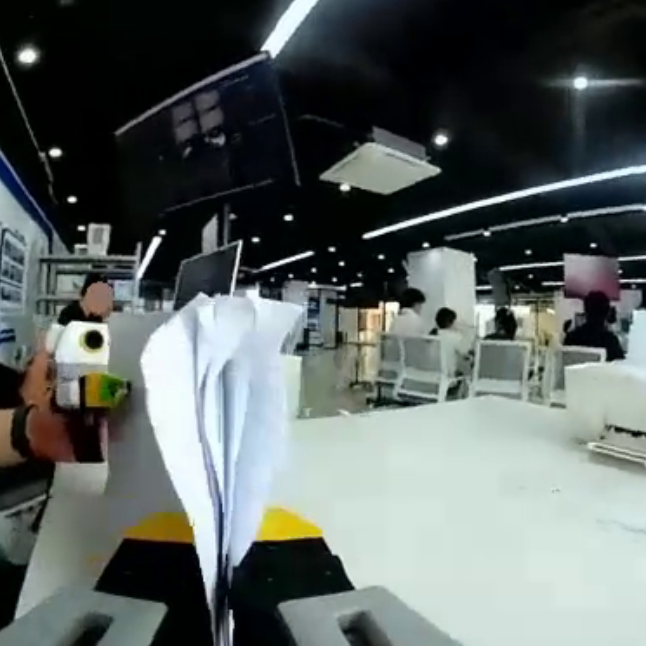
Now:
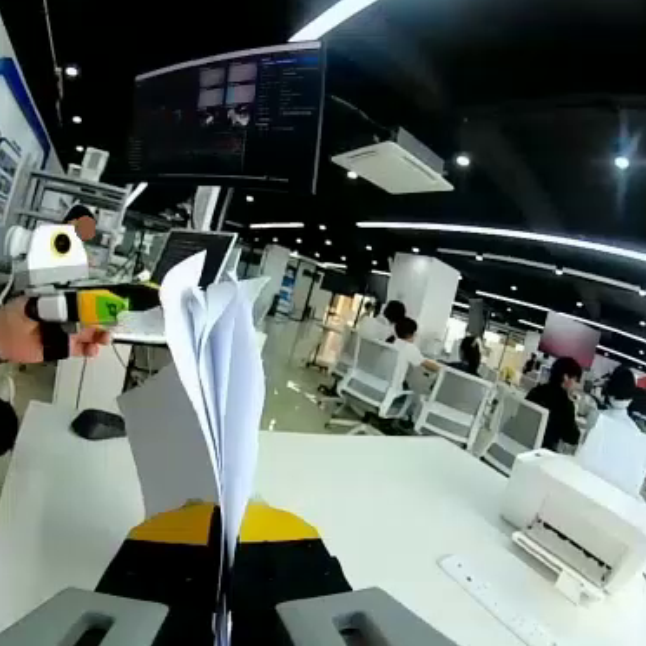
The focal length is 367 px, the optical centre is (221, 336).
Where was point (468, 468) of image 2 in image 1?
[527, 411]
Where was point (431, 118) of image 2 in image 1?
[399, 109]
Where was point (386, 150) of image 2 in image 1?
[368, 152]
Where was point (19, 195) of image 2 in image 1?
[34, 282]
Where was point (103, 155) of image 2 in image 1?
[105, 229]
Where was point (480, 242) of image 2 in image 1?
[482, 216]
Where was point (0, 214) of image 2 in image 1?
[19, 303]
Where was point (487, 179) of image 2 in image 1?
[469, 151]
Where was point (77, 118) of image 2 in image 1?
[72, 198]
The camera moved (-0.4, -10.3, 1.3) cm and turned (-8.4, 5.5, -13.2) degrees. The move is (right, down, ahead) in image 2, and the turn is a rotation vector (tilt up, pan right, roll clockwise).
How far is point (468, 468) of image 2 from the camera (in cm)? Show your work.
Match in image 1: (527, 411)
Lens distortion: too large to triangulate
Estimated depth ≈ 80.8 cm
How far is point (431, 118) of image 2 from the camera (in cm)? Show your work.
Match in image 1: (399, 109)
Lens distortion: too large to triangulate
Estimated depth ≈ 229.9 cm
